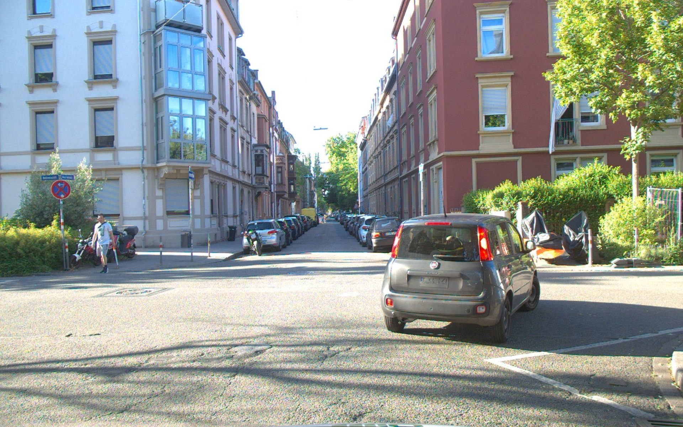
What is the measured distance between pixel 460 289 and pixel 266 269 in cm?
1030

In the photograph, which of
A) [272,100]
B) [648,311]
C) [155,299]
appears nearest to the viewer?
[648,311]

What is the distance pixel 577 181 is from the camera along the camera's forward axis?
22279mm

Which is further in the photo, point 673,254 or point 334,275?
point 673,254

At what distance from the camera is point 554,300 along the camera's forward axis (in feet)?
32.4

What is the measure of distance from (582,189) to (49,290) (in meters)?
18.1

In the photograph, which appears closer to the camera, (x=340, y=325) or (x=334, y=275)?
(x=340, y=325)

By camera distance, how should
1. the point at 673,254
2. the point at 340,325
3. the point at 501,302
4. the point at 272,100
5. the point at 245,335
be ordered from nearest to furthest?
the point at 501,302, the point at 245,335, the point at 340,325, the point at 673,254, the point at 272,100

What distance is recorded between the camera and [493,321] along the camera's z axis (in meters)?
6.81

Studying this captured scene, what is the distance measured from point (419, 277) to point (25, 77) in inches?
1148

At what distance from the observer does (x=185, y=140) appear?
28370mm

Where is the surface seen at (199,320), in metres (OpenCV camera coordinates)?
(-2.20, 1.57, 8.58)

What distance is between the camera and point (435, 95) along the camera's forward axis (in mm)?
28677

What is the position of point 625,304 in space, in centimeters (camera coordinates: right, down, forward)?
(459, 148, 946)

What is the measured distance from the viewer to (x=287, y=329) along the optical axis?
304 inches

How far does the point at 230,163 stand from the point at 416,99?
1301 cm

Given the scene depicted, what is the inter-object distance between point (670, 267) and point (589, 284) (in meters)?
4.96

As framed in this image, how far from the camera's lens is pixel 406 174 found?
39.8 meters

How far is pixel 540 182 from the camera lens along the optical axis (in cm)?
2211

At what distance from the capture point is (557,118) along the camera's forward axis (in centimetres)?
2583

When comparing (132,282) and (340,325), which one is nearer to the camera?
(340,325)

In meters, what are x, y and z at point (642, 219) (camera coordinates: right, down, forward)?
(8.59, 0.26, 16.68)

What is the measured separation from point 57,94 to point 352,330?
26.9 m
